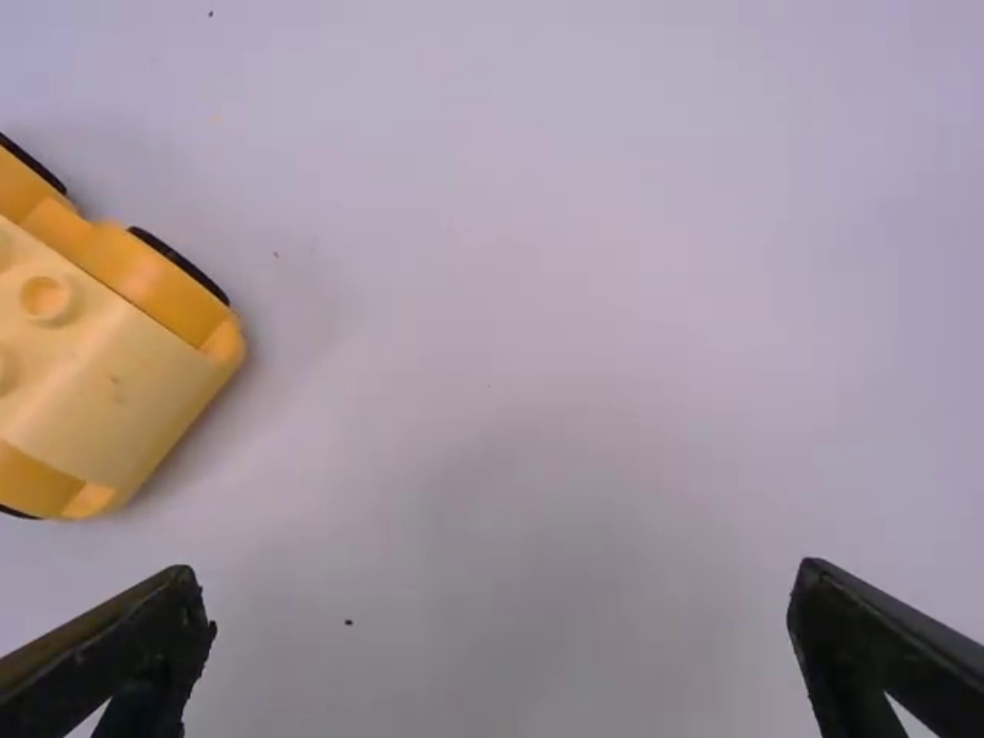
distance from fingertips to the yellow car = 0.086 m
